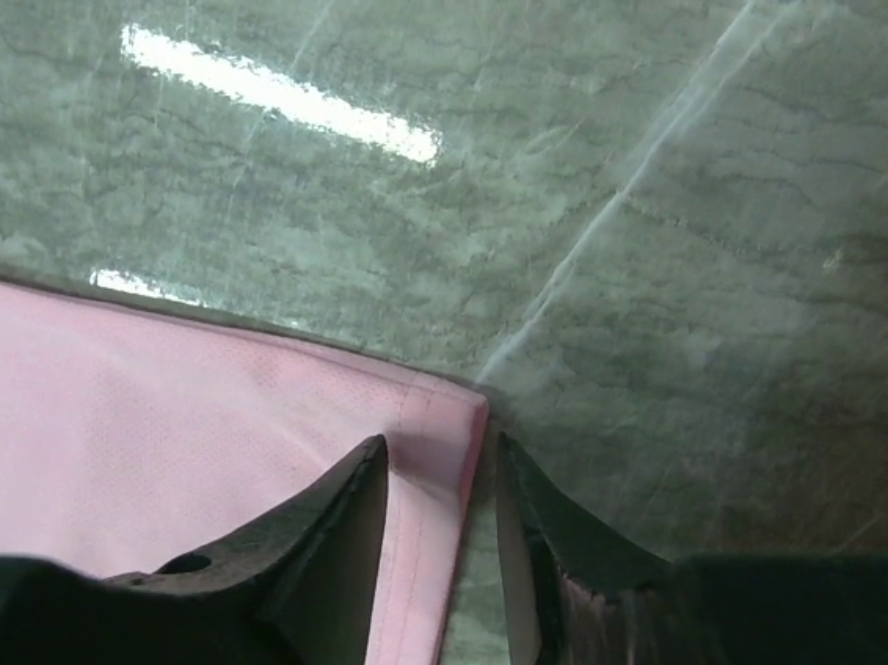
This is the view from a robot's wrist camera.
| the pink cloth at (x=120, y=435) lateral offset from the gripper axis | 9.2 centimetres left. |
| end effector to the pink cloth axial | 1.6 centimetres. |
